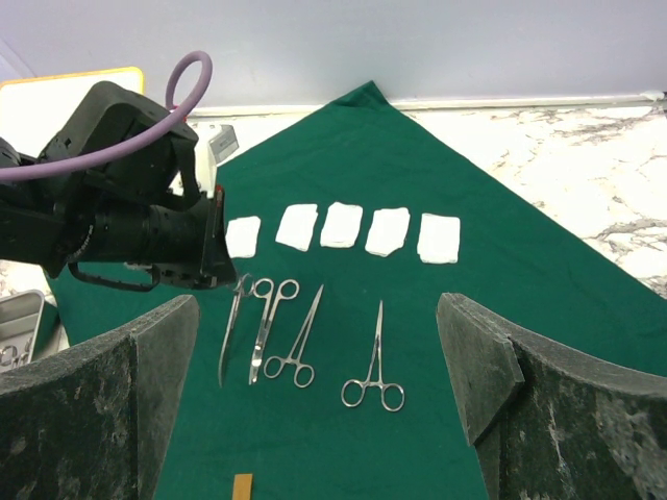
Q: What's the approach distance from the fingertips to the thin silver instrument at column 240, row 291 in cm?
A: Projected onto the approach axis, the distance from the fingertips to the thin silver instrument at column 240, row 291 comes to 21.6 cm.
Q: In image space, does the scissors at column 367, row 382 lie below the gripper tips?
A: Yes.
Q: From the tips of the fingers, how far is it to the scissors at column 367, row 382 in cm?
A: Straight-line range from the fingertips to the scissors at column 367, row 382: 31.3 cm.
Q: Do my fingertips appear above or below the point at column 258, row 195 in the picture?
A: The fingertips appear below the point at column 258, row 195 in the picture.
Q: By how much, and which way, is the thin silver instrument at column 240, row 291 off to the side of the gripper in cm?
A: To be in line with the thin silver instrument at column 240, row 291, the fingertips should slide 11.1 cm left.
